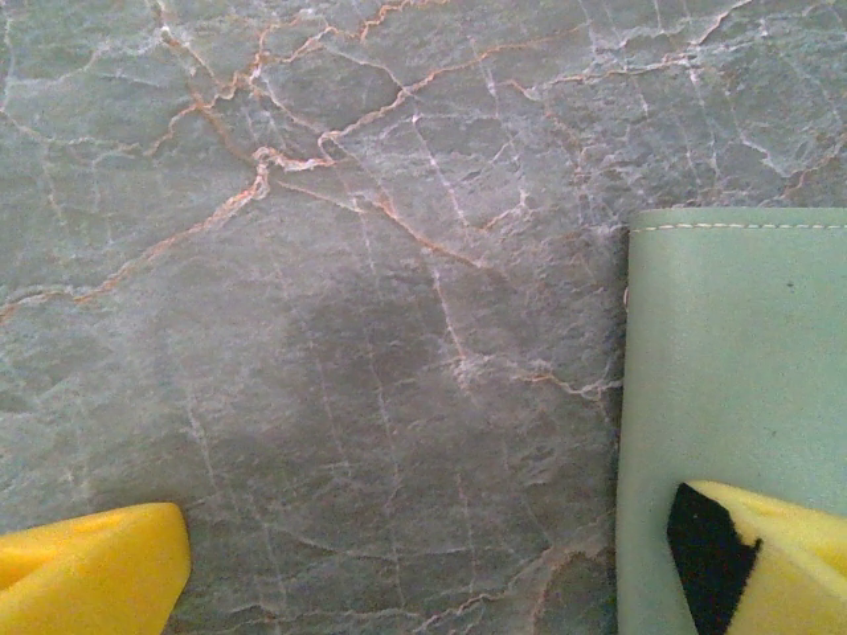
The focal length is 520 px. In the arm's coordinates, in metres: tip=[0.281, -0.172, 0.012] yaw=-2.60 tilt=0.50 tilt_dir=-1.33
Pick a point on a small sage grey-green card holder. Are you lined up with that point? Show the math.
Small sage grey-green card holder: pixel (736, 373)
Where the gripper would land: (419, 502)
Offset right in the picture ≈ 0.054 m
Offset up in the picture ≈ 0.024 m
Picture right, in the arm's axes = (cos(yaw), sin(yaw)) = (cos(-2.60), sin(-2.60)) = (-0.857, -0.516)
Picture up, in the arm's axes = (-sin(yaw), cos(yaw)) = (0.516, -0.857)
Move = offset right × picture right + offset up × picture up = 0.054 × (-0.857, -0.516) + 0.024 × (0.516, -0.857) = (-0.034, -0.048) m
New position = tip + move = (0.281, -0.172) + (-0.034, -0.048) = (0.247, -0.220) m
Distance to move = √((-0.034)² + (-0.048)²) = 0.059 m
Lined up (within 0.02 m)? 0.059 ≥ 0.02, so no
